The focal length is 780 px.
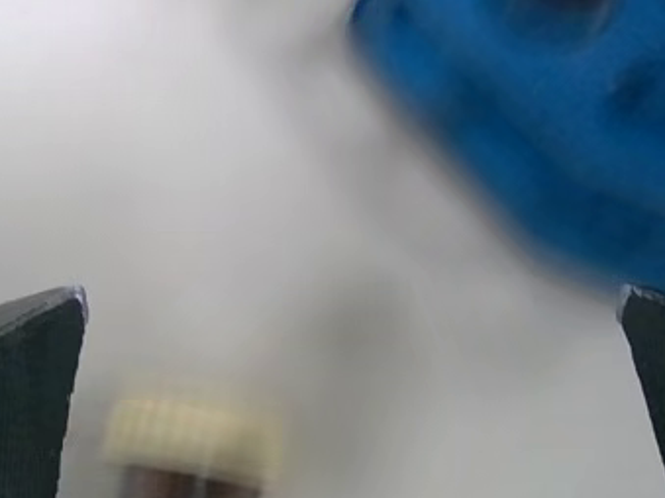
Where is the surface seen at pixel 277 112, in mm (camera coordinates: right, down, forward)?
(-13, -32, 184)

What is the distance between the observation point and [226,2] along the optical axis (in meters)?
0.194

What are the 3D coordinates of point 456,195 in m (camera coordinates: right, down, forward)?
(0.027, -0.012, 0.176)

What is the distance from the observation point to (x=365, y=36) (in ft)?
0.607

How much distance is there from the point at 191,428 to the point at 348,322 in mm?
44

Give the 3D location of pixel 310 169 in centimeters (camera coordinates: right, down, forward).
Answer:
(-0.5, -1.8, 17.9)

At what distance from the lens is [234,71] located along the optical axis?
18.8cm

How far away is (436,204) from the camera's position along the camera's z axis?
175 mm

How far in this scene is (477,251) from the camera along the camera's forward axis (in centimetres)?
17.0

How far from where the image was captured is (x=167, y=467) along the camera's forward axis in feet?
0.426

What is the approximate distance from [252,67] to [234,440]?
9.4cm

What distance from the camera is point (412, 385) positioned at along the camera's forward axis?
0.158 metres

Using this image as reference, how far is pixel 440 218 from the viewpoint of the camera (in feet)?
0.570

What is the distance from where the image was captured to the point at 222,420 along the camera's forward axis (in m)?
0.139
